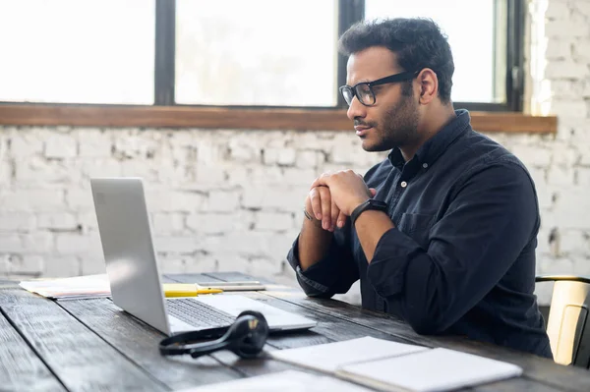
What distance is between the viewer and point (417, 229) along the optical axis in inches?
63.1

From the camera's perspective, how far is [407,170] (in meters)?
1.75

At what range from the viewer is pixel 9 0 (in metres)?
3.06

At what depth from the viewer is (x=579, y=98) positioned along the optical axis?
127 inches

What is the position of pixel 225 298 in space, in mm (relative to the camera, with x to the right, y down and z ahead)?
(-149, 219, 1606)

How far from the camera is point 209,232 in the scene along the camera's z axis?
306 centimetres

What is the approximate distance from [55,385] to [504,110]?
2.79 metres

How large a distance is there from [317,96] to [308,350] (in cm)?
227

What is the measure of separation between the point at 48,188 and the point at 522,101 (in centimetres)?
206

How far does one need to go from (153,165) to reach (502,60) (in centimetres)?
162

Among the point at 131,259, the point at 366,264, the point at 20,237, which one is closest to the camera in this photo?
the point at 131,259

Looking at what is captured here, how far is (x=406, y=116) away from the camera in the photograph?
175 cm

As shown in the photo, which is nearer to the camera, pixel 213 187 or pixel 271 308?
pixel 271 308

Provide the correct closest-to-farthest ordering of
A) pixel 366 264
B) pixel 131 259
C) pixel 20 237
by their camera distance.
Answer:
pixel 131 259
pixel 366 264
pixel 20 237

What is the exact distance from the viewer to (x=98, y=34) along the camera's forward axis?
3.12m

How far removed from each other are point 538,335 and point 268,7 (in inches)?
83.6

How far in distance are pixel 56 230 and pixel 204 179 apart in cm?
62

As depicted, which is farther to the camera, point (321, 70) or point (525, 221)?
point (321, 70)

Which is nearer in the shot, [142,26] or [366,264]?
[366,264]

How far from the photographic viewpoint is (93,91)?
3.11m

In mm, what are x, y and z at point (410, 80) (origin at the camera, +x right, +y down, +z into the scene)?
(270, -271, 1748)

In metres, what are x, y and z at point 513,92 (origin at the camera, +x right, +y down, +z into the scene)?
(0.98, -0.46, 3.35)

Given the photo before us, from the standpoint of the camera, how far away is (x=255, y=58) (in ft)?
10.5
